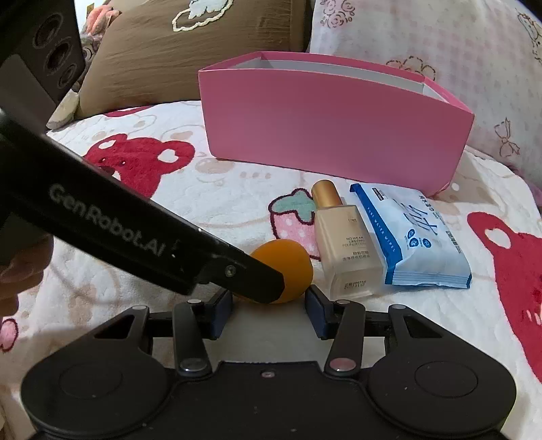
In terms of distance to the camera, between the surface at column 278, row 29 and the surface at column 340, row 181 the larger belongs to the surface at column 278, row 29.
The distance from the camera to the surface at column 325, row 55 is 32.4 cm.
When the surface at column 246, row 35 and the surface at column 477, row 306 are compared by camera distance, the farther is the surface at column 246, row 35.
